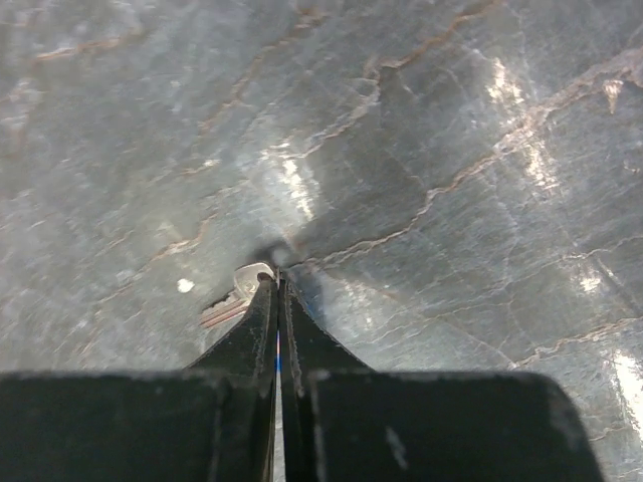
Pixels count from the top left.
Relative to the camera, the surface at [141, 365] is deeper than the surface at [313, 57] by 6.6 cm.
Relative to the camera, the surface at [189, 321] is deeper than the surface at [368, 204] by 3.6 cm.
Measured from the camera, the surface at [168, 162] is 15.9 cm away.
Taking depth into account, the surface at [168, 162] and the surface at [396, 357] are 11.5 cm apart.
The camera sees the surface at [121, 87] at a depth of 15.2 cm.
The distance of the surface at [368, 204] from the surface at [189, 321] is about 9.4 cm.
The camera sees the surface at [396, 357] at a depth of 16.9 cm.
